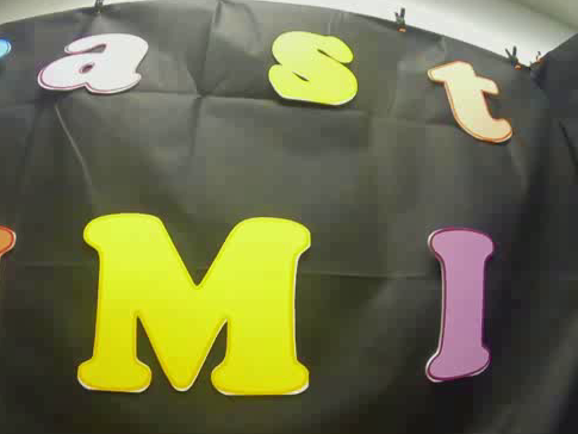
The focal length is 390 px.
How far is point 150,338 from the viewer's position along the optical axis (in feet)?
1.71

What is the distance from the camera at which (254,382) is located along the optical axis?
1.738ft

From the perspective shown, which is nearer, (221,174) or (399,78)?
(221,174)

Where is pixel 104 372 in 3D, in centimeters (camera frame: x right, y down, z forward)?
(-28.2, 25.8, 48.9)

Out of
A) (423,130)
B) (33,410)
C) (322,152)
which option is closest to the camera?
(33,410)

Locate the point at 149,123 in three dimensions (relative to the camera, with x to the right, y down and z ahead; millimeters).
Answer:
(-251, -211, 673)

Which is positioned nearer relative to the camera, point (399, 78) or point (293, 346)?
point (293, 346)

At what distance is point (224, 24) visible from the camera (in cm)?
80.9

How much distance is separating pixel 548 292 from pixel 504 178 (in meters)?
0.31

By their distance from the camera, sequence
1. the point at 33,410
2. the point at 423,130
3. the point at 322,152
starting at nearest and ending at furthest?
the point at 33,410, the point at 322,152, the point at 423,130

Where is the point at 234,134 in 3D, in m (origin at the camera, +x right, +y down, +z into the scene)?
(-0.097, -0.178, 0.698)

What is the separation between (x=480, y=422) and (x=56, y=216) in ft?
2.99

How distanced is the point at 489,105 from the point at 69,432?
125.2 cm

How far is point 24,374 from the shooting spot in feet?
1.50

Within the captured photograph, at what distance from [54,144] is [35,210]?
0.15 metres

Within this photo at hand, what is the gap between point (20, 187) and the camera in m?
0.58

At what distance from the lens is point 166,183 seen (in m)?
0.63

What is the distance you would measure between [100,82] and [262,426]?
2.638 feet

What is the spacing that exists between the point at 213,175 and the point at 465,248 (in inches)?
19.31

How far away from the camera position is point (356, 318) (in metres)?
0.60

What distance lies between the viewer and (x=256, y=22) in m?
0.84

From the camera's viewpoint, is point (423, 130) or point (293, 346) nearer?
point (293, 346)

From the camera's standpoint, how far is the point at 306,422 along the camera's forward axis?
526 mm
